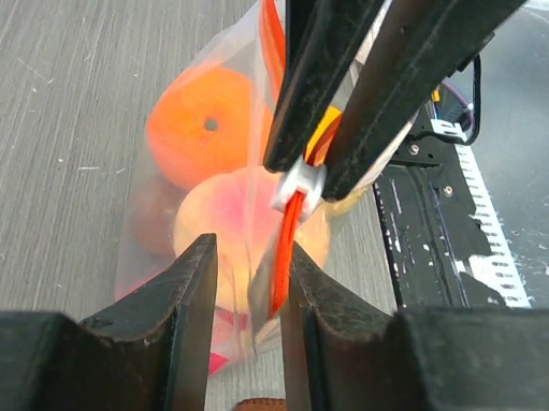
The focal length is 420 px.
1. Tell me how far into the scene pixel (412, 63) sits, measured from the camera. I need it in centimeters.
8.2 centimeters, roughly.
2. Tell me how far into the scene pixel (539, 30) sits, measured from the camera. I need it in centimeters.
66.5 centimeters, roughly.
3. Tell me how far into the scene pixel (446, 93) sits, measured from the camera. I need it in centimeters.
53.1 centimeters, roughly.
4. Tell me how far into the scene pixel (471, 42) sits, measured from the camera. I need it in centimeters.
7.9 centimeters, roughly.
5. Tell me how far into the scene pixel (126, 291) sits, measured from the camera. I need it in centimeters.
31.1 centimeters, roughly.
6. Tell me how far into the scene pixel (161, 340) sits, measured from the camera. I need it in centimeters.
6.3 centimeters, roughly.
